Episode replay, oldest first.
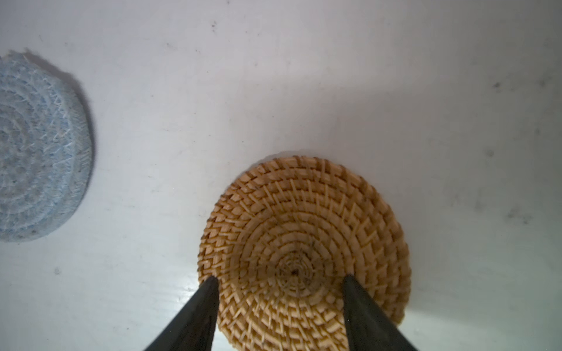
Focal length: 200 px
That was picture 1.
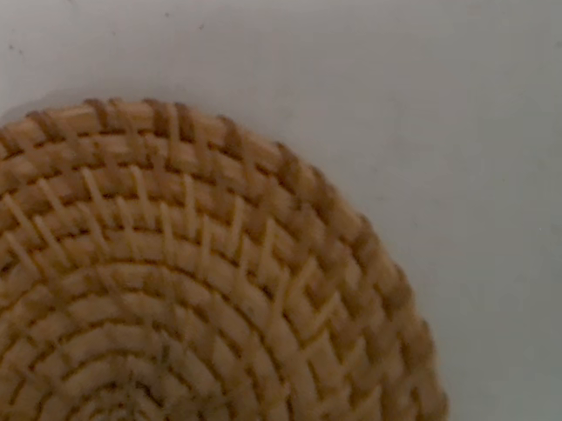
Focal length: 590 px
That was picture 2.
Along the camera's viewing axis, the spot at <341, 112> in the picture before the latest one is ninety-eight millimetres out.
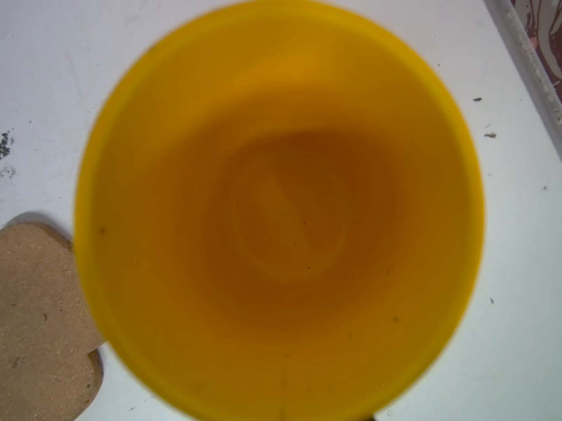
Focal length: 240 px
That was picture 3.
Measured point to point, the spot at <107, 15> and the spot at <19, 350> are two hundred six millimetres apart.
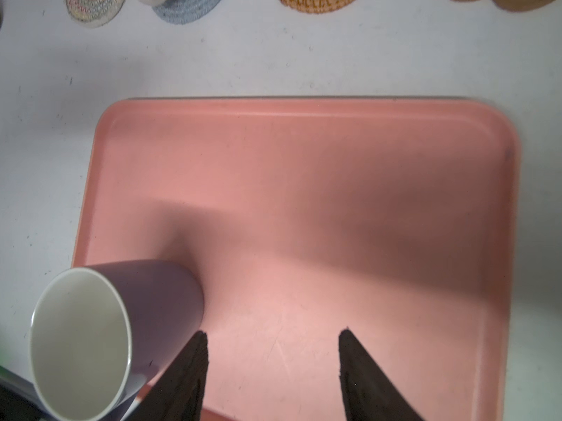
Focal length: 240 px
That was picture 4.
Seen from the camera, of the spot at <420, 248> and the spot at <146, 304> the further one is the spot at <420, 248>.
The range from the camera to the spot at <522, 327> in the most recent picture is one hundred sixty-seven millimetres.
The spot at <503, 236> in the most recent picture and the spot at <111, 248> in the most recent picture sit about three hundred forty-five millimetres from each other.
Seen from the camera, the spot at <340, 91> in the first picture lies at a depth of ninety-seven millimetres.
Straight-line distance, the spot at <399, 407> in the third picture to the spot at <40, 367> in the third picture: two hundred thirty millimetres.
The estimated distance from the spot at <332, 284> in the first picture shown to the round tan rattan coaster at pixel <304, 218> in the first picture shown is thirty-four millimetres.
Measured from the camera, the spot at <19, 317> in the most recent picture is two hundred seventy-six millimetres away.
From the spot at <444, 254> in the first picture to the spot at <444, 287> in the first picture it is fifteen millimetres.
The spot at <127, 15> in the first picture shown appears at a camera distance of one hundred eight millimetres.
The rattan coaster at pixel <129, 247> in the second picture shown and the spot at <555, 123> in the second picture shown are seventy-seven millimetres apart.
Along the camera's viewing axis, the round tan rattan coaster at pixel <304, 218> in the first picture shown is ninety-nine millimetres out.
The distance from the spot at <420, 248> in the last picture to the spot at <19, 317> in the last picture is four hundred forty-five millimetres.
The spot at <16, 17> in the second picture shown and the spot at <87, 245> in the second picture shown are thirty-nine millimetres apart.
